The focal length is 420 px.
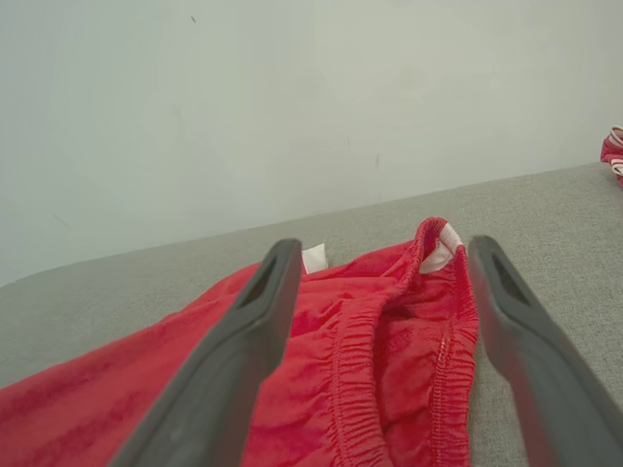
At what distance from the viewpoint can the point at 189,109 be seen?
2.138 ft

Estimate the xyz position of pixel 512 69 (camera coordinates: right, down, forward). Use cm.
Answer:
(25.4, -21.1, 49.1)

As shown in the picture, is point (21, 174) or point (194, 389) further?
point (21, 174)

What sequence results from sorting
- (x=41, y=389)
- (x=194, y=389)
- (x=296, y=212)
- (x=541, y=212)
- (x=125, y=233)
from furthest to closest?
(x=125, y=233) > (x=296, y=212) > (x=541, y=212) > (x=41, y=389) > (x=194, y=389)

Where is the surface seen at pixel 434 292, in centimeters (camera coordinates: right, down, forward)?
(7.7, 3.7, 25.2)

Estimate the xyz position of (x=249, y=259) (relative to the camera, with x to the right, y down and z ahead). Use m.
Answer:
(-0.057, 0.024, 0.419)

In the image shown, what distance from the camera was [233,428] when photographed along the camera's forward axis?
0.074 meters

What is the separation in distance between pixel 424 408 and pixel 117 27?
659mm

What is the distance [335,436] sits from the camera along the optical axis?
6.42 inches

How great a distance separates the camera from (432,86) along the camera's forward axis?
1.745 feet

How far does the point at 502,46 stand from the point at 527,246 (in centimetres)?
33.0

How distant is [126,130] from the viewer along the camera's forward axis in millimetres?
701

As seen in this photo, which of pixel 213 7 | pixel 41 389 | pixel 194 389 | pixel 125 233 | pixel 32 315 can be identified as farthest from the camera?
pixel 125 233

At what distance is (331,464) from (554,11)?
539 millimetres

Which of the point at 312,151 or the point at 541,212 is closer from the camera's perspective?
the point at 541,212

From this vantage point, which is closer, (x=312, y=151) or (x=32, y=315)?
(x=32, y=315)

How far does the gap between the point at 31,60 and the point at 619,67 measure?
2.720 feet

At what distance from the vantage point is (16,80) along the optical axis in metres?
0.722

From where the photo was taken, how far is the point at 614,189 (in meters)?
0.310

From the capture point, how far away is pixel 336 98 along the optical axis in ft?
1.900

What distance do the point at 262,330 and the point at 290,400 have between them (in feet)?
0.358

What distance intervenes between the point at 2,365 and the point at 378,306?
0.362 metres

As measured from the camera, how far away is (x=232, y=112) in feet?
2.082
